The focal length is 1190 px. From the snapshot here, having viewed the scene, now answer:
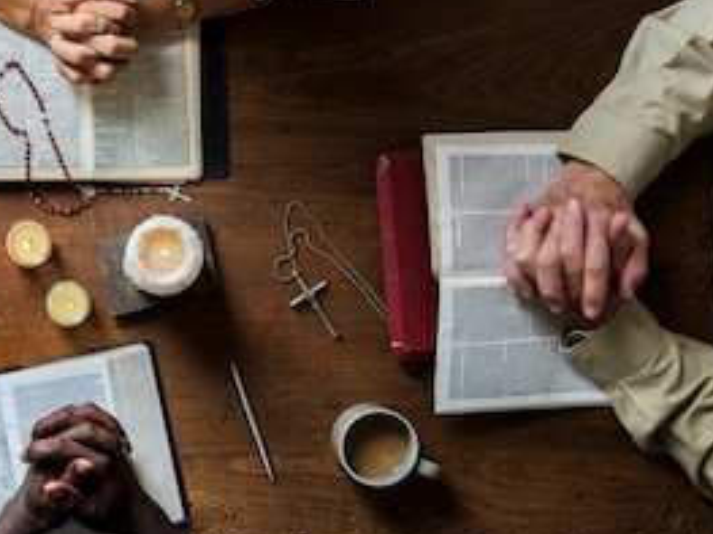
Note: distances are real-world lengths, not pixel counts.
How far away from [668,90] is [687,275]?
283mm

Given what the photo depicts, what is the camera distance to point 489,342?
1760 mm

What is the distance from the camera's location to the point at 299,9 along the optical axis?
5.86ft

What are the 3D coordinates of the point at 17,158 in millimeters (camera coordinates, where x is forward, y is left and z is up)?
(1668, 485, 157)

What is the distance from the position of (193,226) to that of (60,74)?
296mm

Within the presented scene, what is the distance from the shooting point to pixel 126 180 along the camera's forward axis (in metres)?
1.70

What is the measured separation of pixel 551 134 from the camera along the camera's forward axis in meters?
1.82

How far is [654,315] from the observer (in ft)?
6.00

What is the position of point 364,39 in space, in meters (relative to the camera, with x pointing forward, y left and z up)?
(1.80, -0.01, 0.34)

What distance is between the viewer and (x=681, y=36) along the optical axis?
1774 millimetres

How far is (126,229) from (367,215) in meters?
0.35

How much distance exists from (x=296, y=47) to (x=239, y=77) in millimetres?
96

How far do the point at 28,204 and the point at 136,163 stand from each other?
0.17 meters

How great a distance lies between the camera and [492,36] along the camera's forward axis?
5.99ft

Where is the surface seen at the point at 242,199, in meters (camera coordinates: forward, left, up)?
(1.74, 0.17, 0.10)

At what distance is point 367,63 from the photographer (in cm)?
179

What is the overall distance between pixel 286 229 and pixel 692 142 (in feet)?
2.00

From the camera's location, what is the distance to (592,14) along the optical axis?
6.09 feet
